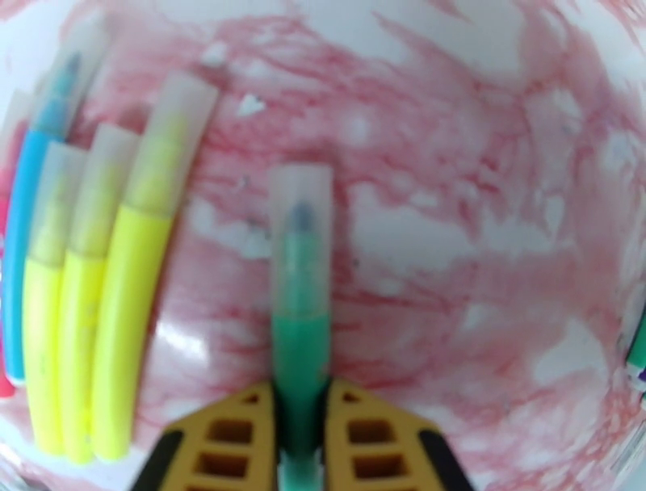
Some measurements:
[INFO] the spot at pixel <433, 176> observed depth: 9 cm.
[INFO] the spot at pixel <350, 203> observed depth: 9 cm.
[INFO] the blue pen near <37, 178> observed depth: 7 cm.
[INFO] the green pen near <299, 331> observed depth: 8 cm.
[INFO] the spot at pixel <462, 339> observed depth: 9 cm.
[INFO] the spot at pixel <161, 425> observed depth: 10 cm.
